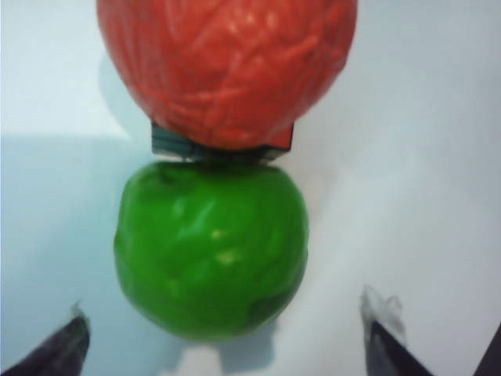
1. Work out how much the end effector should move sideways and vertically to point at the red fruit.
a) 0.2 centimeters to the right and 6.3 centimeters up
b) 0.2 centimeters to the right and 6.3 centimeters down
a)
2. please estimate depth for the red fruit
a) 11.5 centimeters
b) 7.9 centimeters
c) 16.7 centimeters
b)
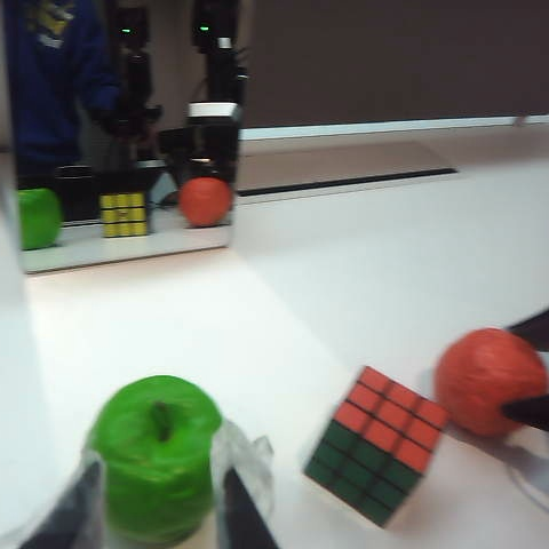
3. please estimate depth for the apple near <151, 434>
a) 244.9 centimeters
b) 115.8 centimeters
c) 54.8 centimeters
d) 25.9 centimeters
d)
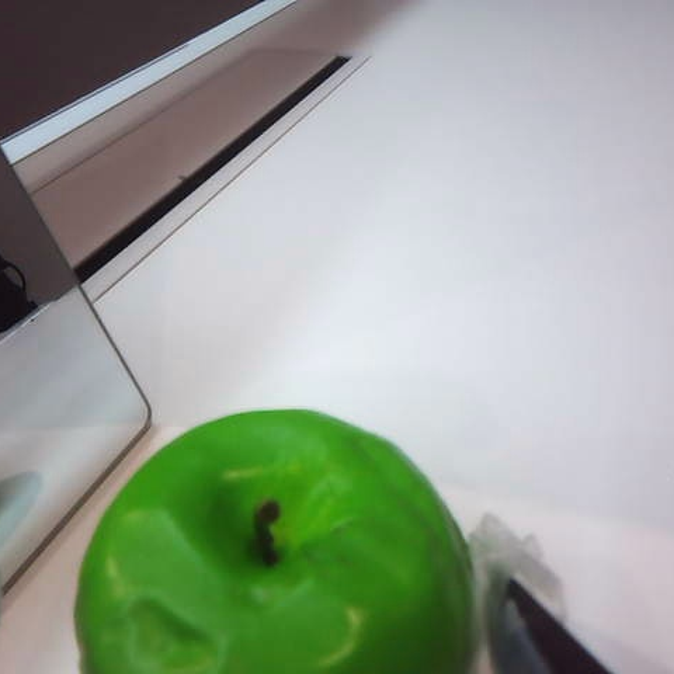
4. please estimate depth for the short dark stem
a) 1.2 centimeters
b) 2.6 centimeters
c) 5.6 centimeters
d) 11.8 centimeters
d)
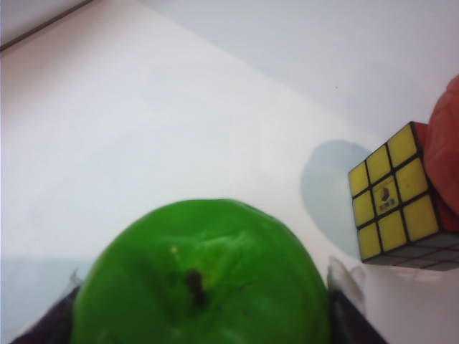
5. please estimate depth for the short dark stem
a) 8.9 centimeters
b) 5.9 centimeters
a)
